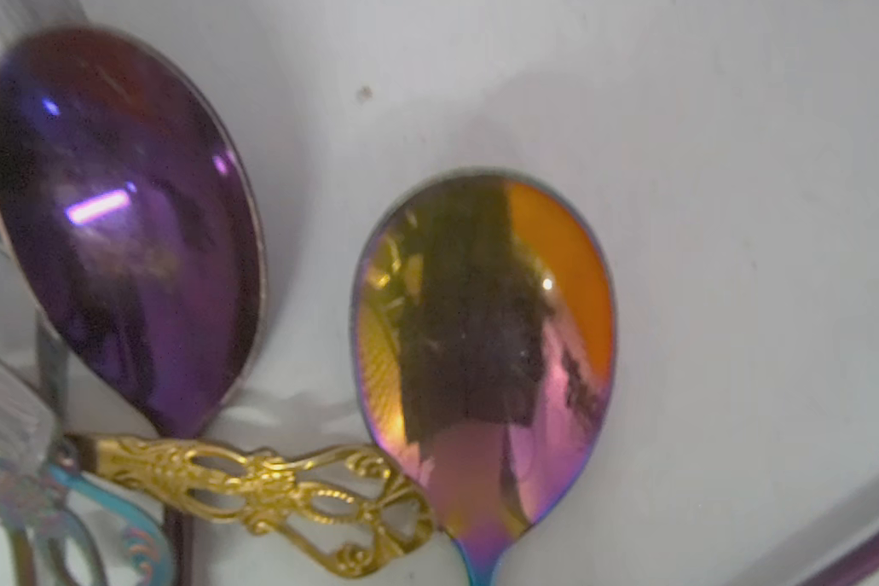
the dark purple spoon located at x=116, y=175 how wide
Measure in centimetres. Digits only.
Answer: 3.4
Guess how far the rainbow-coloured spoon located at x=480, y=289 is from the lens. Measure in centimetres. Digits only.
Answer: 8.1
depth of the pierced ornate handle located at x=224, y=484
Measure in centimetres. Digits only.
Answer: 9.3
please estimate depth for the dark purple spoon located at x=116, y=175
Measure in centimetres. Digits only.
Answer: 7.9
